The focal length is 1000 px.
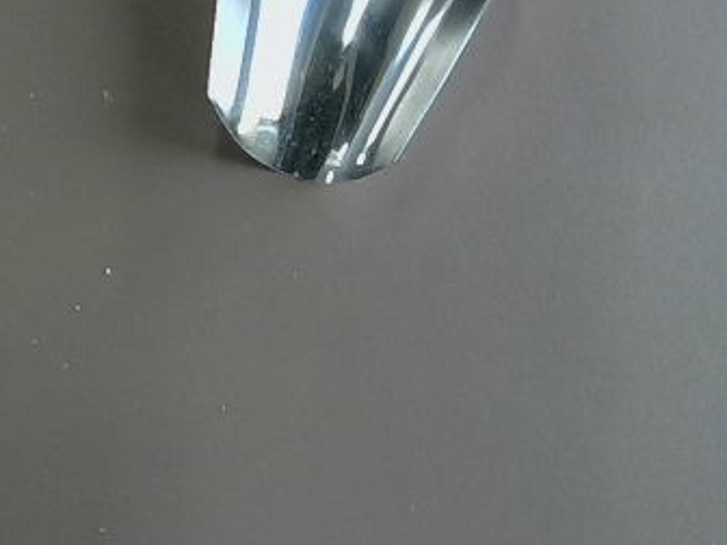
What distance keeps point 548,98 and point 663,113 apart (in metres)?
0.039

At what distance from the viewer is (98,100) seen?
1.137 ft

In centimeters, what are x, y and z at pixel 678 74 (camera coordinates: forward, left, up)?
(36.1, -10.9, 7.0)

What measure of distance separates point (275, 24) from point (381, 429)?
141 mm

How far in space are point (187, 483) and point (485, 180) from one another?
0.145 meters

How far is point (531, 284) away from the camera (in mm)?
351

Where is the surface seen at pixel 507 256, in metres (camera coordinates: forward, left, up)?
(0.351, -0.049, 0.006)

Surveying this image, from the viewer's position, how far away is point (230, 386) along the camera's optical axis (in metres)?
0.342

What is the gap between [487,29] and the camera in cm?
35.8

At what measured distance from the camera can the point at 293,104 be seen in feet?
1.110

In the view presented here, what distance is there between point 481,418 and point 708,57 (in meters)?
0.149

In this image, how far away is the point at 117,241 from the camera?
34.3 centimetres

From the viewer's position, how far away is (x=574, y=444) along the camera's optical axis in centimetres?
34.8

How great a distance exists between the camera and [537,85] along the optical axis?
35.7cm

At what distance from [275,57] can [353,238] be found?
0.068m

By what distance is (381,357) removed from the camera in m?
0.346

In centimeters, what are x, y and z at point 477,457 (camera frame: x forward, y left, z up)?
(34.5, -3.7, -6.1)

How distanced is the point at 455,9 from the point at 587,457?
154 millimetres
